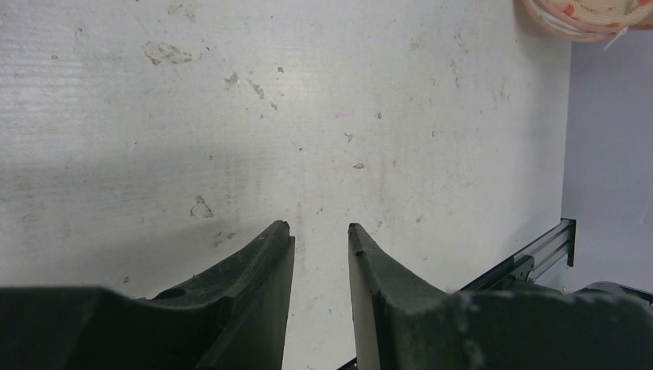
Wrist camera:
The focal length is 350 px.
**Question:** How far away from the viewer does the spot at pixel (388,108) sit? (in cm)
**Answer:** 28.1 cm

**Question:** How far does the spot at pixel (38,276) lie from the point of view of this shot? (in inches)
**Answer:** 5.7 in

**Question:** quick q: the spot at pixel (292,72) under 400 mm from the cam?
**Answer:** Yes

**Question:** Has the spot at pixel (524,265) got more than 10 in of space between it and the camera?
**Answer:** Yes

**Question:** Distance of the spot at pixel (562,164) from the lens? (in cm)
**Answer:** 58.6 cm

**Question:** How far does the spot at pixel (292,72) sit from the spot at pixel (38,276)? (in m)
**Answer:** 0.165 m

